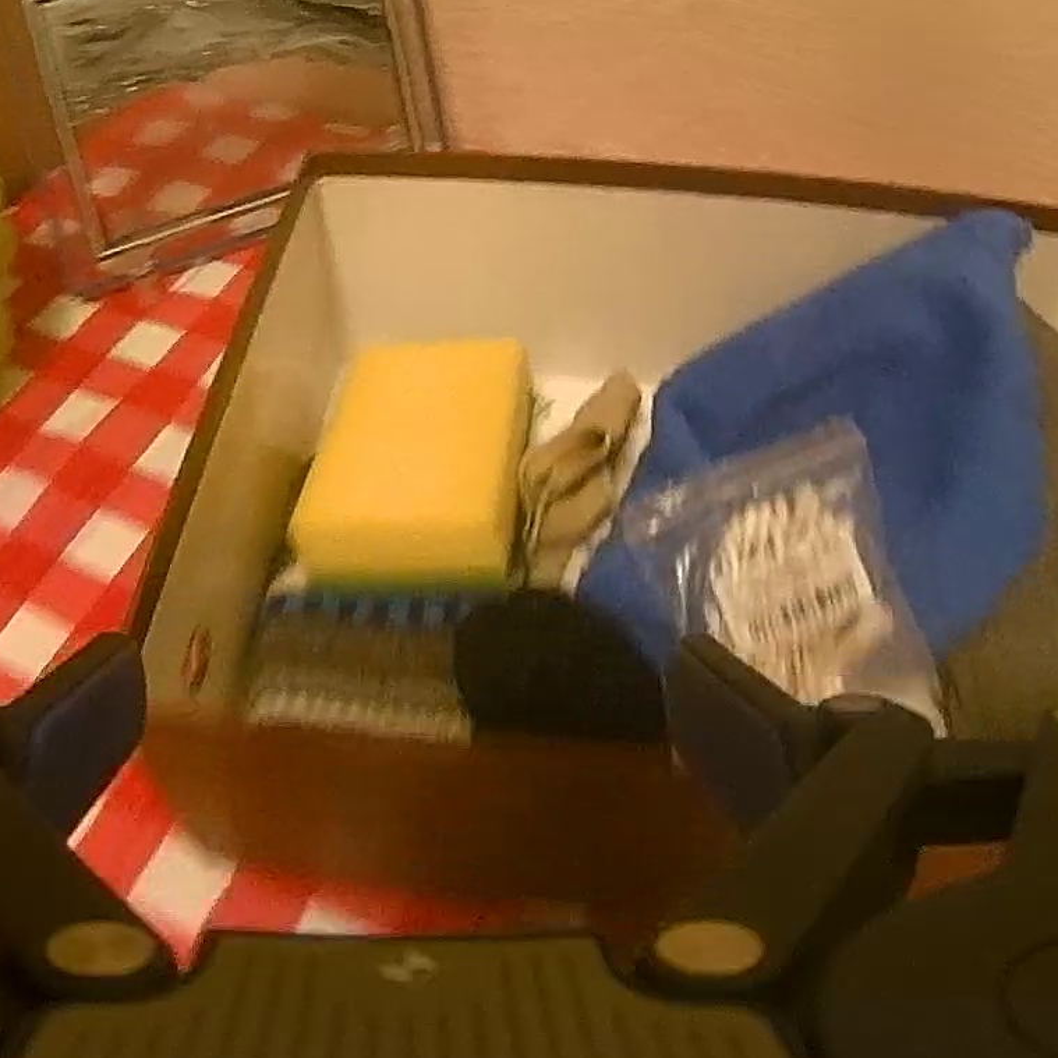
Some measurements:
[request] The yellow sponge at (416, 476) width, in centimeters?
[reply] 7.0 cm.
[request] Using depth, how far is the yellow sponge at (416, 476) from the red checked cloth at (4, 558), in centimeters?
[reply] 18.6 cm.
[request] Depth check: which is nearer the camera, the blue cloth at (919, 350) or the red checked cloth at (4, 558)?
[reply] The blue cloth.
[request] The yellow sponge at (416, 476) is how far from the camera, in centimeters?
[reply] 35.0 cm.
